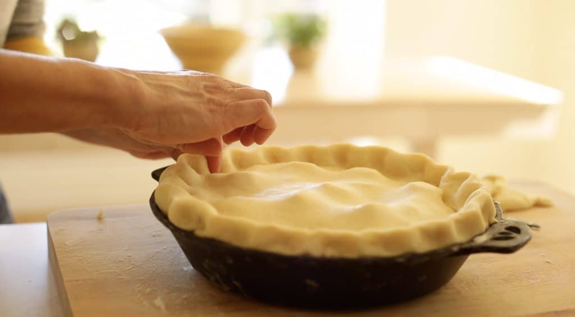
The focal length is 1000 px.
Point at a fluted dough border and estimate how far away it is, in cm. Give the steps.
Pixel: (330, 240)
Edge pixels: (155, 197), (493, 208)
Apparent size = √((493 - 155)² + (208 - 197)²) = 338 px
True size ≈ 24.5 cm
Distance = focal length × true size / apparent size = 1000 × 24.5 / 338 = 72.5 cm
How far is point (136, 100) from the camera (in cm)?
74.0
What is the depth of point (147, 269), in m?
0.80
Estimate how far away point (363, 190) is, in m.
0.81
